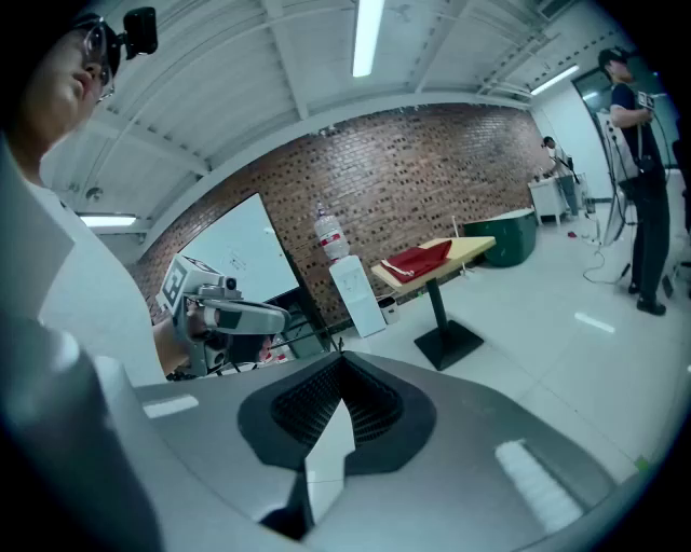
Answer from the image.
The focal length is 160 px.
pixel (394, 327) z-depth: 1.64 m.
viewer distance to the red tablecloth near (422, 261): 0.79 m.
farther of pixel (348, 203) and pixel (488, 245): Pixel (348, 203).
